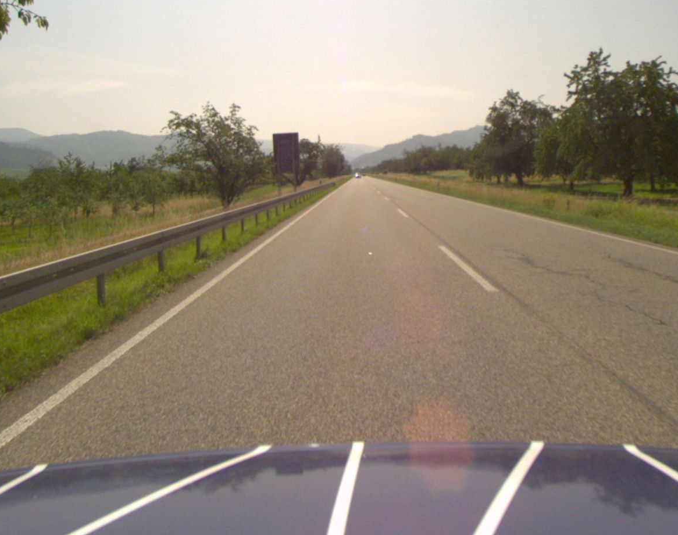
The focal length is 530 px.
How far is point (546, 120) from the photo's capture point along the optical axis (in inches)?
2352

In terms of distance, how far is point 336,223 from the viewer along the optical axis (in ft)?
58.4

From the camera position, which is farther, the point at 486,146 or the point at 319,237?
the point at 486,146

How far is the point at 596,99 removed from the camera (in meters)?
36.9

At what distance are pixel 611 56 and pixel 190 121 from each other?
3051cm

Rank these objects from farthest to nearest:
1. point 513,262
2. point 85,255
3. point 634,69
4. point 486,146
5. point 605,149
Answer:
1. point 486,146
2. point 605,149
3. point 634,69
4. point 85,255
5. point 513,262

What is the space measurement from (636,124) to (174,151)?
30.8 metres

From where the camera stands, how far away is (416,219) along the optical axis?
1806 cm

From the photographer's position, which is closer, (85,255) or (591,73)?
(85,255)

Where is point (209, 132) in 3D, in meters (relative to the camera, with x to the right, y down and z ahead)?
(-7.04, -7.47, 28.70)

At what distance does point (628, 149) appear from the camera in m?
36.5

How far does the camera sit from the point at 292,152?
34160mm

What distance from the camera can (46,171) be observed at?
6124cm

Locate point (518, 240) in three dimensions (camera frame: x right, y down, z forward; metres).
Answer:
(4.24, -0.64, 12.24)

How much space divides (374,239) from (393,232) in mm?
1443

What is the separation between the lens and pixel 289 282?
8.55m

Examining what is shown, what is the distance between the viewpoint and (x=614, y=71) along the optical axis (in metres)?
37.0

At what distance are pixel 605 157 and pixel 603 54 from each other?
7.95 meters

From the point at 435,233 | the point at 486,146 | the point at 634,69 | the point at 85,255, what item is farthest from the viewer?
the point at 486,146

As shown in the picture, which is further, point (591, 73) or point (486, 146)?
point (486, 146)

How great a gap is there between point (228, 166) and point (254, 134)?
3.08 metres

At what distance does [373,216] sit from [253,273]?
426 inches

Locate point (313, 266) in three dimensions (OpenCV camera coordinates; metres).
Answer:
(-0.42, -0.05, 9.87)
